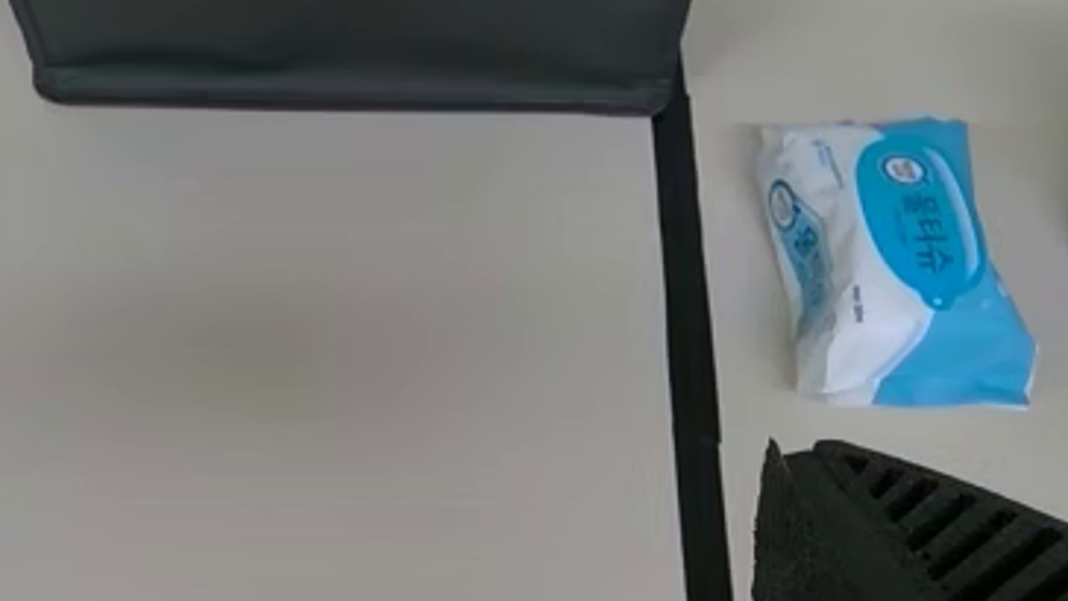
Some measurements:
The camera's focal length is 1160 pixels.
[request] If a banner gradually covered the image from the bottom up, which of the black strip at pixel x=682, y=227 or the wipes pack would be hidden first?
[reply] the wipes pack
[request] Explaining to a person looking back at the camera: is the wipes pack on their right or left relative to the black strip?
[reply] left
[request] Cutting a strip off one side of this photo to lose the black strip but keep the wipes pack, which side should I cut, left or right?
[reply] left
